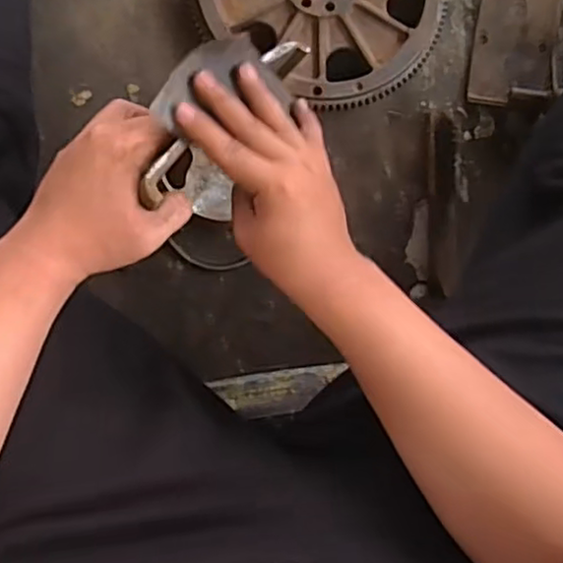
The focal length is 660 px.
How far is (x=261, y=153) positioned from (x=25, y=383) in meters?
0.214

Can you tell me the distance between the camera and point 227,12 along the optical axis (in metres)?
0.763

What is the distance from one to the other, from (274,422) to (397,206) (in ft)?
1.112

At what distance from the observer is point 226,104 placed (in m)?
0.466

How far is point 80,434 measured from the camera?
0.476 meters

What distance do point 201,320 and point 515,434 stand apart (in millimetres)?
454

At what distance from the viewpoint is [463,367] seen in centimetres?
46.4

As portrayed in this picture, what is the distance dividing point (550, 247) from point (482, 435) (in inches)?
8.68

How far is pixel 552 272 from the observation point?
0.570m

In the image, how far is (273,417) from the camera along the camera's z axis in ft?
1.987

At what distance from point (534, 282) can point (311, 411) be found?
0.747 feet

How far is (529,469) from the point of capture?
0.431 m

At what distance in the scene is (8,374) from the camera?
0.442 m

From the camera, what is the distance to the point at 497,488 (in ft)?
1.444

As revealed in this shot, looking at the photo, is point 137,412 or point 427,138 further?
point 427,138

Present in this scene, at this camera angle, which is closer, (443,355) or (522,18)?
(443,355)

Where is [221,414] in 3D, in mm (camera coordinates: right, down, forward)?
(-44, 99, 533)

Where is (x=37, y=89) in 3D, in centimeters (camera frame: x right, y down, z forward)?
(-28.2, -22.5, 77.2)

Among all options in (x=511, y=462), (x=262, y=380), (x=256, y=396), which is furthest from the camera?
(x=262, y=380)

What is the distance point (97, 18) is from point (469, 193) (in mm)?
505

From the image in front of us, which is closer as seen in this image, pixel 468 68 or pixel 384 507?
pixel 384 507

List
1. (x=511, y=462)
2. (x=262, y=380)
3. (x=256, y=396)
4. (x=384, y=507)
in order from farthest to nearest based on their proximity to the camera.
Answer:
1. (x=262, y=380)
2. (x=256, y=396)
3. (x=384, y=507)
4. (x=511, y=462)

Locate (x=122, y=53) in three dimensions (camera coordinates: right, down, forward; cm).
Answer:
(-19.0, -27.4, 78.4)
